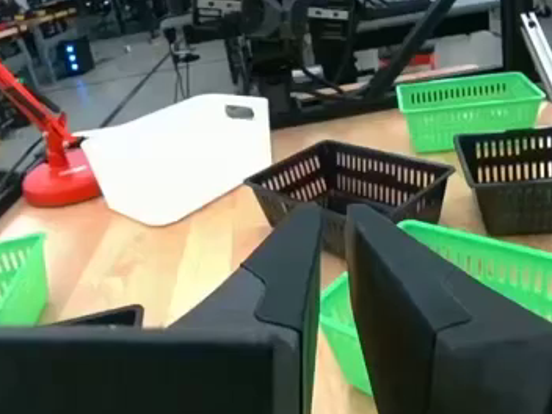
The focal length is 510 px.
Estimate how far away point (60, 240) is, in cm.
54.8
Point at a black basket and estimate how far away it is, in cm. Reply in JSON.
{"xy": [334, 176], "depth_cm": 52.9}
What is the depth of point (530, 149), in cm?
47.6
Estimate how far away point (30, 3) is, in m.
3.938
